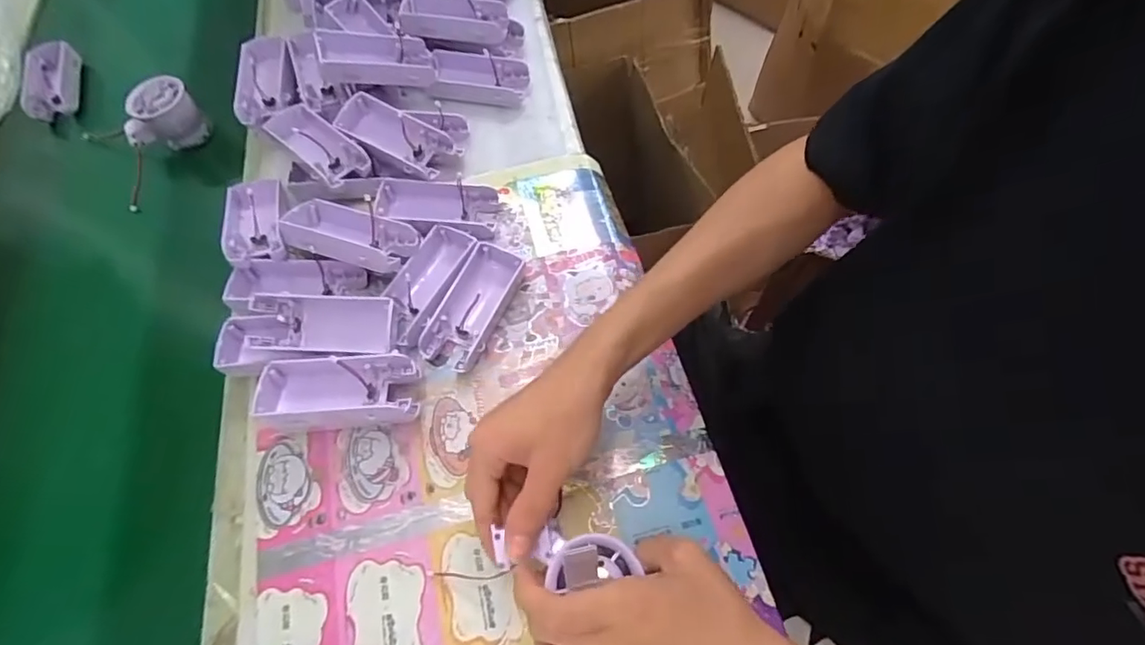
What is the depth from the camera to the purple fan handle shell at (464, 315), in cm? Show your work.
Opposite edges: (503, 249), (438, 366)
Actual span parallel to the image plane ≈ 11.3 cm
Span in pixels = √((503 - 438)² + (366 - 249)²) = 134 px
Focal length ≈ 540 px
Depth = focal length × actual span / span in pixels = 540 × 11.3 / 134 = 45.5 cm
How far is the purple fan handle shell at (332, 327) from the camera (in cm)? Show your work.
Opposite edges: (252, 308), (396, 313)
Actual span parallel to the image plane ≈ 11.5 cm
Span in pixels = √((396 - 252)² + (313 - 308)²) = 144 px
Depth = focal length × actual span / span in pixels = 540 × 11.5 / 144 = 43.1 cm
